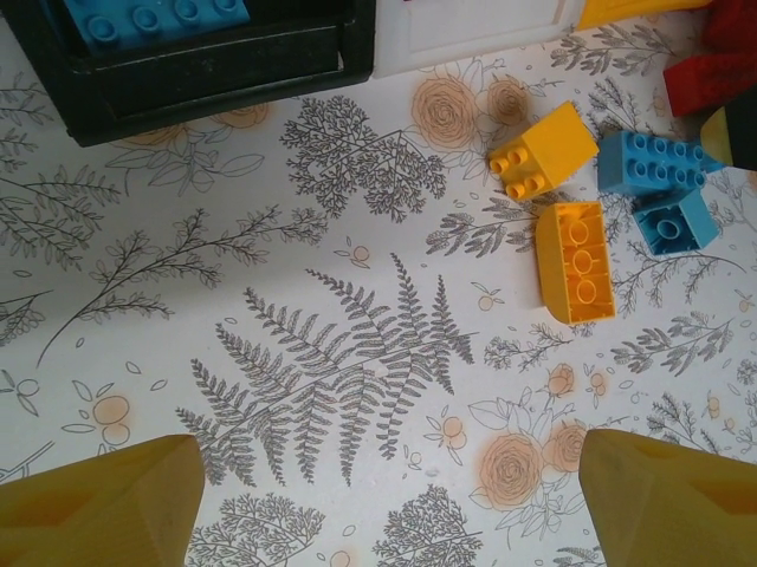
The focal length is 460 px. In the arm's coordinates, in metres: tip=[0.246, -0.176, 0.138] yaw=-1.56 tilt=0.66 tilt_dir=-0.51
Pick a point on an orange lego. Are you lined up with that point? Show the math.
Orange lego: pixel (532, 164)
Where the gripper would land, going straight down: (291, 387)
Gap right in the picture ≈ 0.113 m
Gap up in the picture ≈ 0.107 m
Picture right, in the arm's axes = (cos(yaw), sin(yaw)) = (cos(-1.56), sin(-1.56)) = (0.011, -1.000)
Picture up, in the arm's axes = (-sin(yaw), cos(yaw)) = (1.000, 0.011)
Move = gap right × picture right + gap up × picture up = 0.113 × (0.011, -1.000) + 0.107 × (1.000, 0.011) = (0.108, -0.112) m
New position = tip + move = (0.246, -0.176) + (0.108, -0.112) = (0.354, -0.288) m
Distance to move = √(0.108² + (-0.112)²) = 0.156 m
Lined up (within 0.02 m)? 0.156 ≥ 0.02, so no
